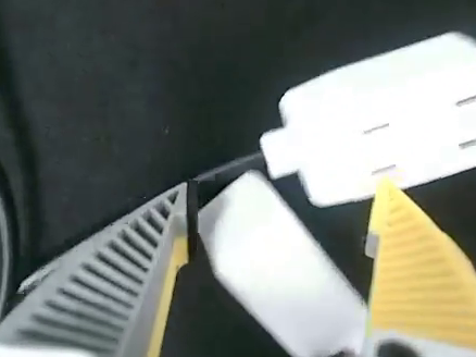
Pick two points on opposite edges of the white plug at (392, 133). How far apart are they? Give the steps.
Physical span ≈ 3.0 cm
Edge pixels: (368, 58), (409, 186)
Span in pixels = sqrt((409 - 368)^2 + (186 - 58)^2) = 134 px
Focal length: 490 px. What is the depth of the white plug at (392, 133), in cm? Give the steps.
Distance from the camera = focal length * physical span / span in pixels = 490 * 3.0 / 134 = 11.0 cm
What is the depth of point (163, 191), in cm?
12.5
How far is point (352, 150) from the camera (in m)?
0.109
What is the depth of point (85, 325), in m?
0.082
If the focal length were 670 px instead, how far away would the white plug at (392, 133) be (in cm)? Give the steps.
Distance from the camera = focal length * physical span / span in pixels = 670 * 3.0 / 134 = 15.0 cm
